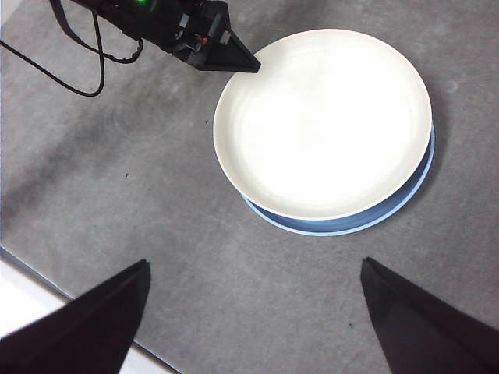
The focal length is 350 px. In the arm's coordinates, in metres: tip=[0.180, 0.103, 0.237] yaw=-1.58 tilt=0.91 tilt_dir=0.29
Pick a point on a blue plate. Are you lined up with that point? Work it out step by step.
Blue plate: at (355, 222)
Going straight down, the gripper lands at: (341, 332)
Error right in the image ≈ 0.024 m
Error up in the image ≈ 0.089 m
Image right, in the arm's axes = (cos(yaw), sin(yaw)) = (cos(-1.58), sin(-1.58)) = (-0.009, -1.000)
Image up, in the arm's axes = (-sin(yaw), cos(yaw)) = (1.000, -0.009)
Move = error right × image right + error up × image up = 0.024 × (-0.009, -1.000) + 0.089 × (1.000, -0.009) = (0.089, -0.025) m
Target = tip + move = (0.180, 0.103) + (0.089, -0.025) = (0.269, 0.078) m
Distance to move = √(0.089² + (-0.025)²) = 0.092 m
Lined up (within 0.02 m)? 0.092 ≥ 0.02, so no
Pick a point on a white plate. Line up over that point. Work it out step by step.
White plate: at (321, 134)
Going straight down, the gripper lands at: (341, 332)
Error right in the image ≈ 0.002 m
Error up in the image ≈ 0.189 m
Image right, in the arm's axes = (cos(yaw), sin(yaw)) = (cos(-1.58), sin(-1.58)) = (-0.009, -1.000)
Image up, in the arm's axes = (-sin(yaw), cos(yaw)) = (1.000, -0.009)
Move = error right × image right + error up × image up = 0.002 × (-0.009, -1.000) + 0.189 × (1.000, -0.009) = (0.189, -0.004) m
Target = tip + move = (0.180, 0.103) + (0.189, -0.004) = (0.369, 0.099) m
Distance to move = √(0.189² + (-0.004)²) = 0.189 m
Already lined up (within 0.02 m)? 0.189 ≥ 0.02, so no
